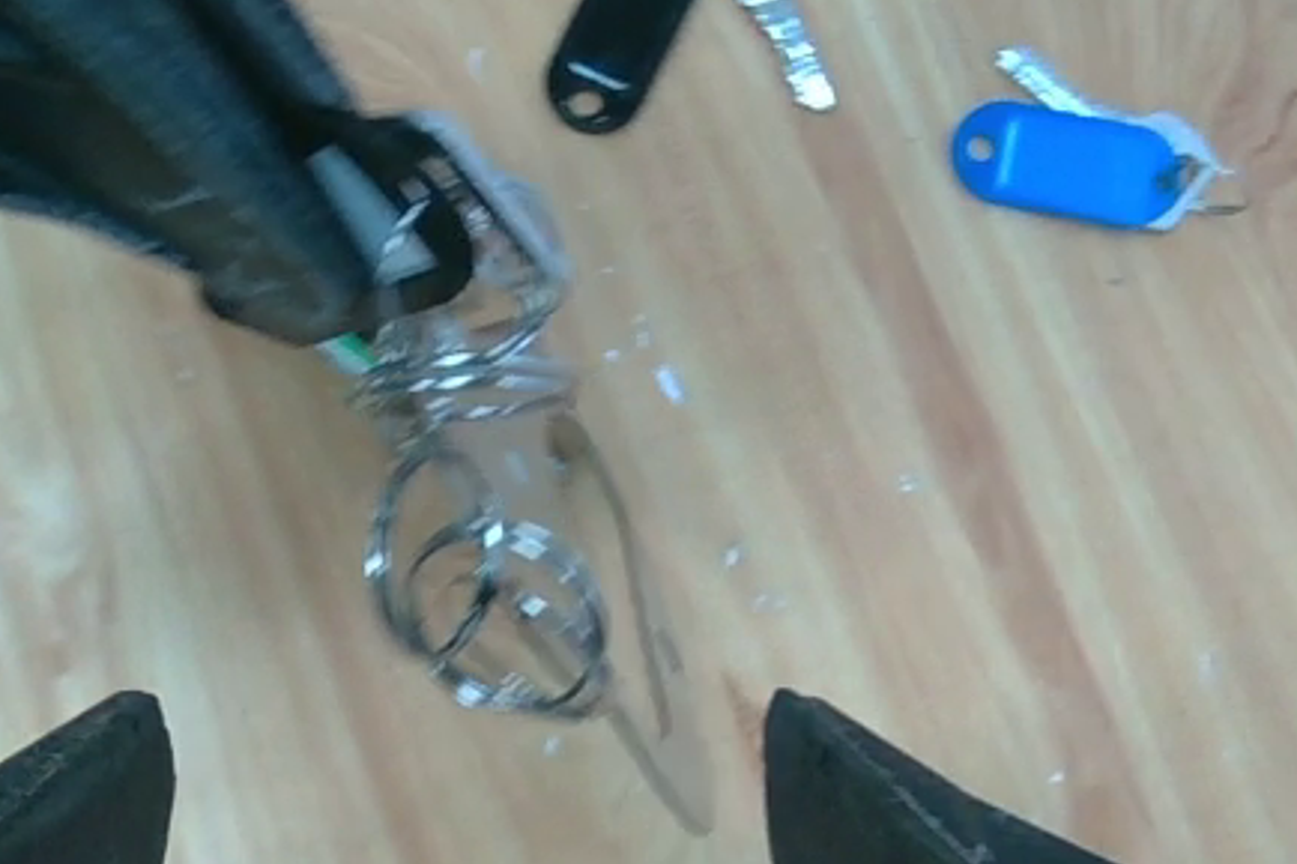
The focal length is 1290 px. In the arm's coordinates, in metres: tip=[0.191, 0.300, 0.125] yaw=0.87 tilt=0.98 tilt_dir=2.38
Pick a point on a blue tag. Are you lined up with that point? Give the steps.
Blue tag: at (1083, 168)
Where the gripper would land if lowered straight down: (399, 727)
Gap right in the picture: about 0.144 m
Gap up in the picture: about 0.116 m
Picture right, in the arm's axes = (cos(yaw), sin(yaw)) = (cos(0.87), sin(0.87)) = (0.645, 0.764)
Picture up, in the arm's axes = (-sin(yaw), cos(yaw)) = (-0.764, 0.645)
Move = gap right * picture right + gap up * picture up = 0.144 * (0.645, 0.764) + 0.116 * (-0.764, 0.645) = (0.004, 0.185) m
Target = tip + move = (0.191, 0.300) + (0.004, 0.185) = (0.195, 0.485) m
Distance to move = sqrt(0.004^2 + 0.185^2) = 0.185 m
Lined up (within 0.02 m)? 0.185 >= 0.02, so no
